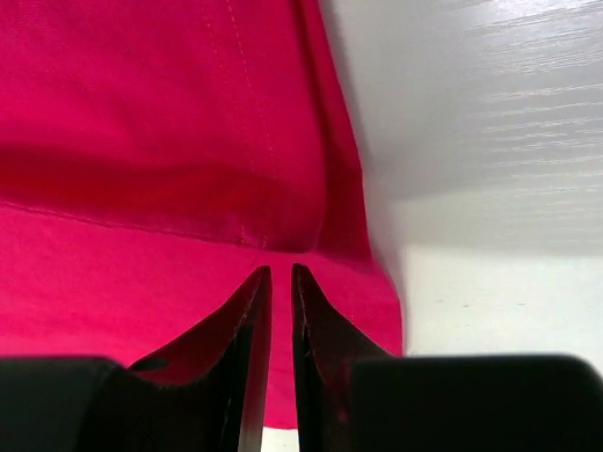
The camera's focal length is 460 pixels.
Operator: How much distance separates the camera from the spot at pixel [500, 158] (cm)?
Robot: 12.6 cm
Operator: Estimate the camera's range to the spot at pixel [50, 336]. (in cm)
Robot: 27.9 cm
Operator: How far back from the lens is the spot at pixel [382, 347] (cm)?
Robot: 8.2 cm
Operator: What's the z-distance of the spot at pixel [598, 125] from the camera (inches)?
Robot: 4.5 in
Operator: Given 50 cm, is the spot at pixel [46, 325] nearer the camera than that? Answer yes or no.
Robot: yes
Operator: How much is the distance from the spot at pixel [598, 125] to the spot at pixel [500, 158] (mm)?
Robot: 24 mm
